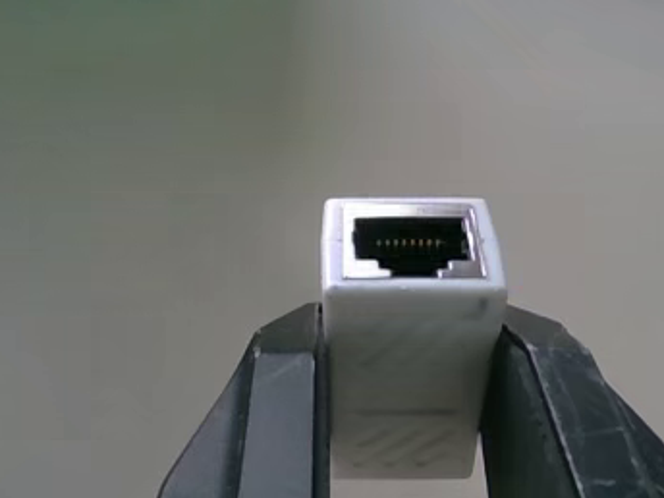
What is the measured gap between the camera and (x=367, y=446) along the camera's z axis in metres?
0.10

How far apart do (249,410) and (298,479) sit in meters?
0.01

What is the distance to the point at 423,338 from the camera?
8.5 cm

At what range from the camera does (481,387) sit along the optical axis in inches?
3.52

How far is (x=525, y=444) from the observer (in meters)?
0.07

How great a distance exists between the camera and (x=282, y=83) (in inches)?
6.90

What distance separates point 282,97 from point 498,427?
0.353ft

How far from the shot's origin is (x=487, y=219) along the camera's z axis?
91 millimetres

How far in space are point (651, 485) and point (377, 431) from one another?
3.7 centimetres

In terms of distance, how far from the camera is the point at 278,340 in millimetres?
84

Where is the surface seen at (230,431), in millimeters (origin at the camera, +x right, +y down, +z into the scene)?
(-9, 17, 70)

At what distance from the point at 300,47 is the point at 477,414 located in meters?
0.12

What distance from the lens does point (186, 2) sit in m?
0.19

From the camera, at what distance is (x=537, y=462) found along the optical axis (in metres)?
0.07

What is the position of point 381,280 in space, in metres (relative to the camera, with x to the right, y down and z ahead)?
(0.005, 0.003, 0.083)

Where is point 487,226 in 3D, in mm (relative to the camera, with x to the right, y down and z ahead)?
(18, -3, 90)
